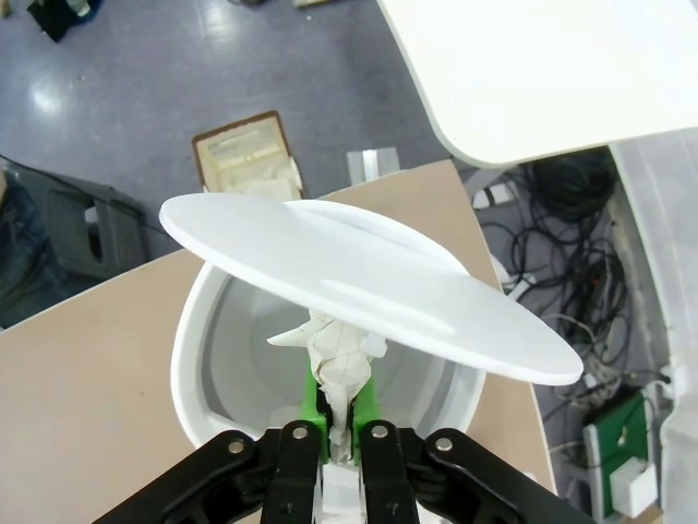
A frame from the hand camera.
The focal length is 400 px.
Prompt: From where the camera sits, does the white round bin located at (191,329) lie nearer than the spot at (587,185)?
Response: yes

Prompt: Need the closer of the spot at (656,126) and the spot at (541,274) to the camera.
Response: spot at (656,126)

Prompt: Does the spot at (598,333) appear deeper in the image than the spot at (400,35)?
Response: yes

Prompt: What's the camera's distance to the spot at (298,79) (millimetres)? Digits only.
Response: 1239

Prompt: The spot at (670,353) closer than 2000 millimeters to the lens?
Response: yes

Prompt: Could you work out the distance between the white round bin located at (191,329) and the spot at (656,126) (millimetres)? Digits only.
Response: 488

